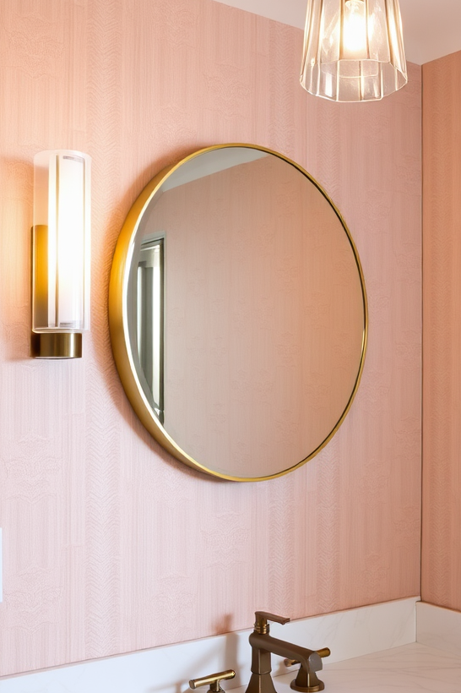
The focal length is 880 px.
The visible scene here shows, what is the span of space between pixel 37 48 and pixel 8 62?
0.21 ft

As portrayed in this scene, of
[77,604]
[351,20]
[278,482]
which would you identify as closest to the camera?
[351,20]

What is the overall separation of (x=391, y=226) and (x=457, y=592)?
0.88 m

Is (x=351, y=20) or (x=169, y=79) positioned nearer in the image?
(x=351, y=20)

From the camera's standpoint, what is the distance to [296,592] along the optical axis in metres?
1.87

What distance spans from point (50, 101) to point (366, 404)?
3.13ft

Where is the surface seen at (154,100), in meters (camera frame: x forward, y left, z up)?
(1.72, 0.14, 0.47)

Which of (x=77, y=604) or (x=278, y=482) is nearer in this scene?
(x=77, y=604)

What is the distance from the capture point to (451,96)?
6.88 ft

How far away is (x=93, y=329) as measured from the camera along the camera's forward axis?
1.62 metres

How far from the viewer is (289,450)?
72.5 inches

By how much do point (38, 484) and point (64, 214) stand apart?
465 millimetres

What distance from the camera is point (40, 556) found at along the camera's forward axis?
1536 millimetres

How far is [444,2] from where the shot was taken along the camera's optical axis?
1915 millimetres

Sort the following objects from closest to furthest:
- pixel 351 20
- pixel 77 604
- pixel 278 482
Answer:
pixel 351 20 → pixel 77 604 → pixel 278 482

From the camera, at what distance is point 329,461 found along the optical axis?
1.95 meters

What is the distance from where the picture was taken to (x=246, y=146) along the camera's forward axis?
71.1 inches

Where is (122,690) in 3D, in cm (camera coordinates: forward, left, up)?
(160, 20, -63)

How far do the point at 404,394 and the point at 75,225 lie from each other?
96 centimetres

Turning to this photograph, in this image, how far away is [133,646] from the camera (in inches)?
64.5

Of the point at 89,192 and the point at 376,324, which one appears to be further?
the point at 376,324

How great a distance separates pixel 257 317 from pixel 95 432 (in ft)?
1.38

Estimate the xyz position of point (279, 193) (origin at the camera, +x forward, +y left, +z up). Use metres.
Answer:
(1.85, -0.10, 0.32)
